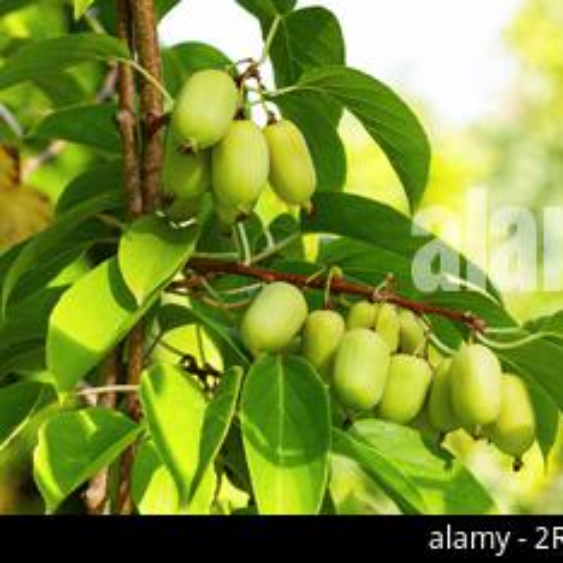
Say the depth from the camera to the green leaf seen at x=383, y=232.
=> 27.4 inches
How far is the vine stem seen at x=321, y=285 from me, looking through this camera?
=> 26.6 inches
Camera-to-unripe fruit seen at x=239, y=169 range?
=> 25.0 inches
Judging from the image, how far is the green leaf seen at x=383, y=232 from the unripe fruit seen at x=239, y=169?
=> 2.9 inches
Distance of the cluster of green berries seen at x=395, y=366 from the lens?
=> 25.5 inches
